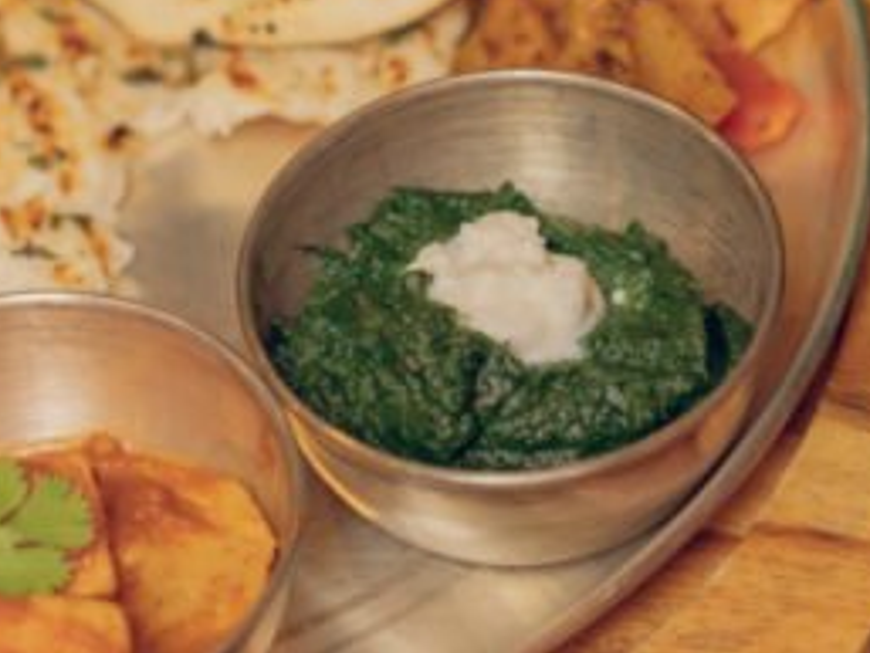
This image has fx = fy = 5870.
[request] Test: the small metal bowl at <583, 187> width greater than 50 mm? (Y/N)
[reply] Y
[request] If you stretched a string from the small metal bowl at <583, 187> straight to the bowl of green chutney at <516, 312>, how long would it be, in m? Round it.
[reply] Approx. 0.05 m
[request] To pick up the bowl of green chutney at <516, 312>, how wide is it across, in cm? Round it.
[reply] Approx. 9 cm
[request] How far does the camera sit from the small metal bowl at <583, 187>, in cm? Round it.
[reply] Approx. 104 cm
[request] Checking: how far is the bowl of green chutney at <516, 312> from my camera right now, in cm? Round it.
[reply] Approx. 100 cm
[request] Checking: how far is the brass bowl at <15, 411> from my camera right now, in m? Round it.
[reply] Approx. 1.02 m
